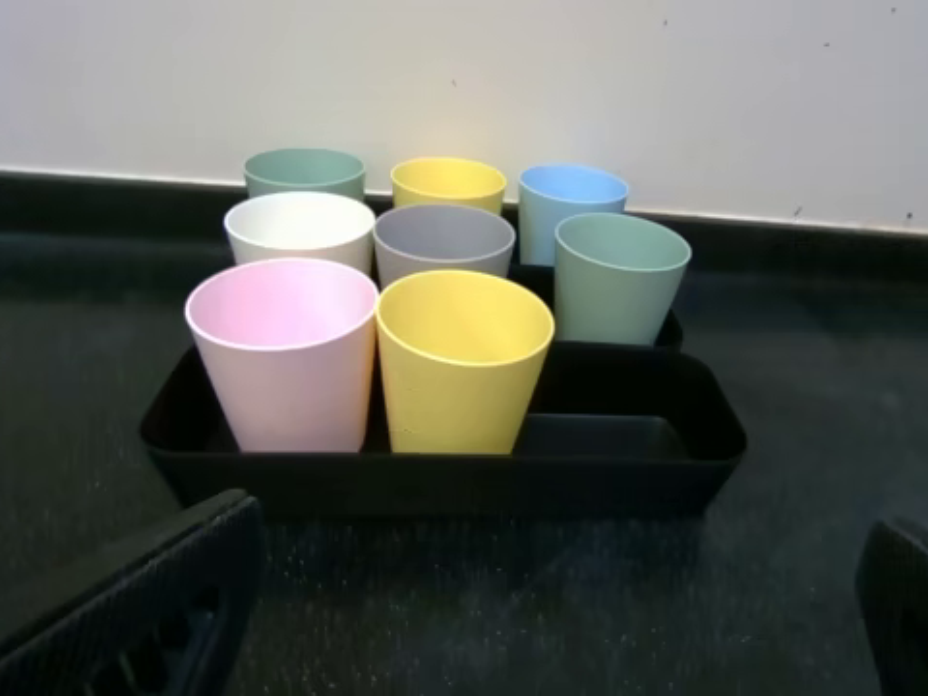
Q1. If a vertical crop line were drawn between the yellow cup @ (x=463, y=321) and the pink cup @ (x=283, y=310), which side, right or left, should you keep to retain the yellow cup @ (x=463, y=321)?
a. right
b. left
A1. a

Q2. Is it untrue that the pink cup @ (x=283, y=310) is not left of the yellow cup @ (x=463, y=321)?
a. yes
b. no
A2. a

